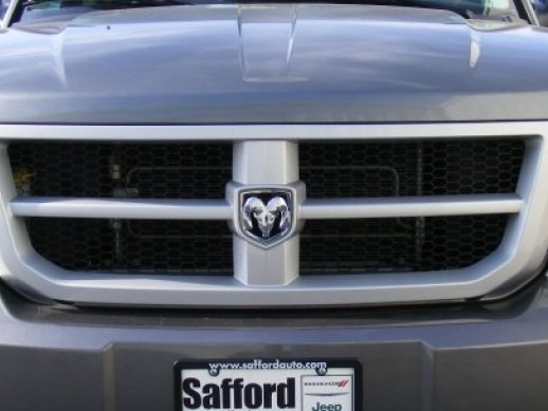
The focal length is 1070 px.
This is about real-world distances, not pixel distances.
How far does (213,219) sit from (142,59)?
40cm

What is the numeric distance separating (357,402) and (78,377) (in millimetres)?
547

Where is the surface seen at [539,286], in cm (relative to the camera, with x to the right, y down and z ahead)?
(55, 17, 222)

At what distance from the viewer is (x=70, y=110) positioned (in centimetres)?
214

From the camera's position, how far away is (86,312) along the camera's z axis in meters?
2.19

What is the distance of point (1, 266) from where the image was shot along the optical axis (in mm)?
2185

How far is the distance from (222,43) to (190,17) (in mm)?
440

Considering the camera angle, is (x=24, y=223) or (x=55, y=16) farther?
(x=55, y=16)

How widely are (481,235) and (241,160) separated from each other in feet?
1.80

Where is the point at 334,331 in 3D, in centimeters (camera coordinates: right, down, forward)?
(12, 25, 211)

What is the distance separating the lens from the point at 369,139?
2126mm

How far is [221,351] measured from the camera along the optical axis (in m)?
2.09

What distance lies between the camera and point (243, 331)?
2107mm

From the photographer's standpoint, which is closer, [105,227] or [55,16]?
[105,227]

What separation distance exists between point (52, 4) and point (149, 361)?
5.55ft

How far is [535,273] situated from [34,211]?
1.04 m

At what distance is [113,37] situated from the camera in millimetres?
2540

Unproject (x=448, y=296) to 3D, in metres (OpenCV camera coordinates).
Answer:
(0.35, 0.18, 2.18)

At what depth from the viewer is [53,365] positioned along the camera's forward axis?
2.09m

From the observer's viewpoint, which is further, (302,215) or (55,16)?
(55,16)

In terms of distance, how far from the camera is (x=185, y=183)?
7.27 ft
